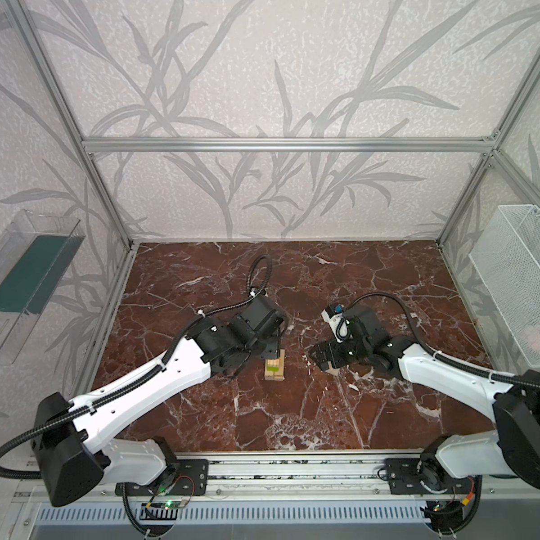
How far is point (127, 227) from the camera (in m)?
1.23
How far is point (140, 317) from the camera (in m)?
1.03
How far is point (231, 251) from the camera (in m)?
1.22
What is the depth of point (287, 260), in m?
1.18
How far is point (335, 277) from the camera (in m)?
1.14
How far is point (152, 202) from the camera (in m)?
1.15
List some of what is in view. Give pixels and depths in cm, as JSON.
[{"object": "plain wooden block", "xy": [269, 375], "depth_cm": 88.4}]
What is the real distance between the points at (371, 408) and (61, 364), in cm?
83.8
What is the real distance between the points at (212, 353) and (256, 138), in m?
0.70
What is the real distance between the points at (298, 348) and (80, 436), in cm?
64.4
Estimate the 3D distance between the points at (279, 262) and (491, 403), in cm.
80.8
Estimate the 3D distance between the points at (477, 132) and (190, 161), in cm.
85.7
